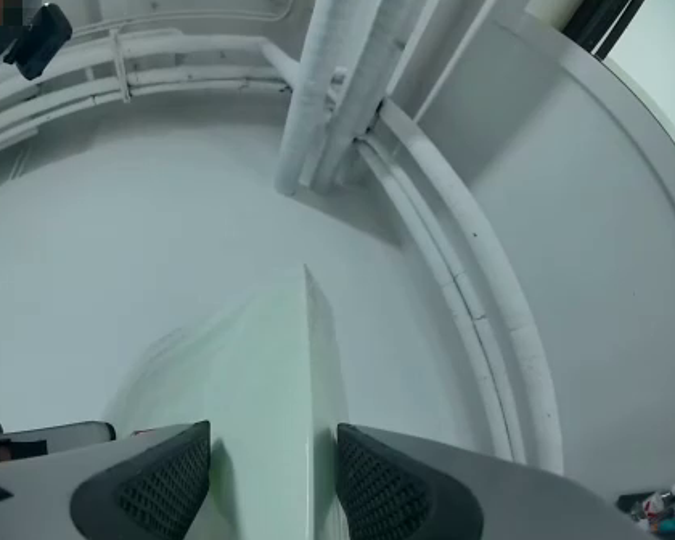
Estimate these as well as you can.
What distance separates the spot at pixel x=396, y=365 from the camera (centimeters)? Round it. 97
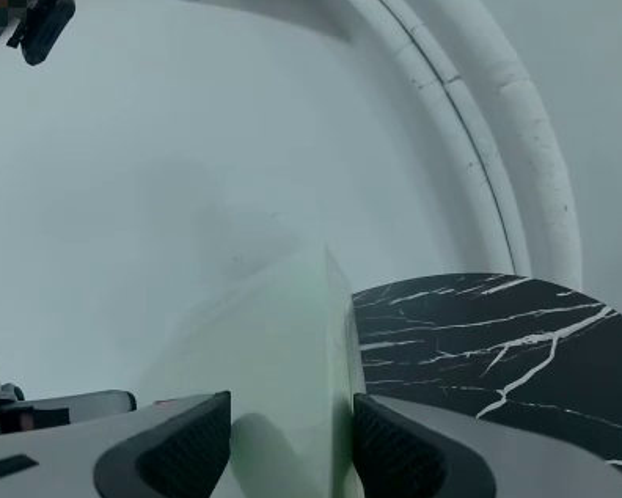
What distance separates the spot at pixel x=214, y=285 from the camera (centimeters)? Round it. 59
